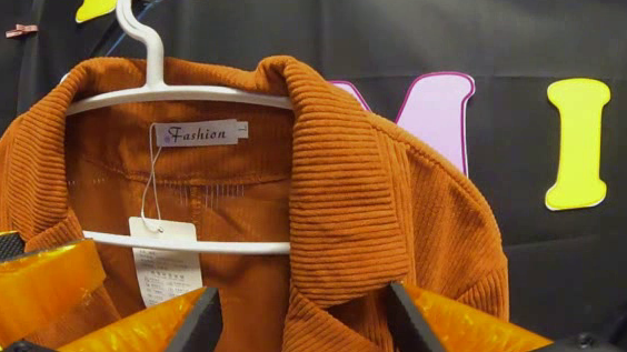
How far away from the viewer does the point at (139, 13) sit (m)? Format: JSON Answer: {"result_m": 0.180}
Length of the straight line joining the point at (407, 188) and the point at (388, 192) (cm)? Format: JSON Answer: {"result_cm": 1.8}
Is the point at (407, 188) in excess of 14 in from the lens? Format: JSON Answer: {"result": false}
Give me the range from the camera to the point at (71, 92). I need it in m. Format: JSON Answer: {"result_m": 0.158}
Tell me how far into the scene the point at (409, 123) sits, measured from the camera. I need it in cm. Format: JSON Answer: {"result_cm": 61.1}
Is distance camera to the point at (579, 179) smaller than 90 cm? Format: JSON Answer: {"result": true}
